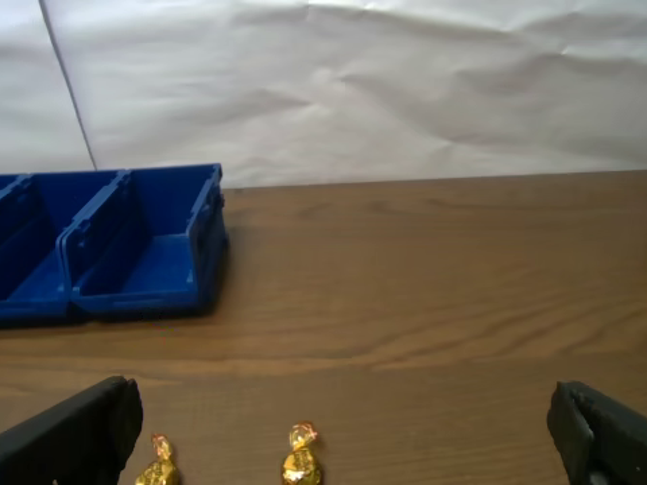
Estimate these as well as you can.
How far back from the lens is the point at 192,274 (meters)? 0.355
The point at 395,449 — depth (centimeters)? 26.5
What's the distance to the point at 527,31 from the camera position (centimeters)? 52.4
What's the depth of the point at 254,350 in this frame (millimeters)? 345
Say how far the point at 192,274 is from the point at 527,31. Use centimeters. 48.2
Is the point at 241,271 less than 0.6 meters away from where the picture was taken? yes
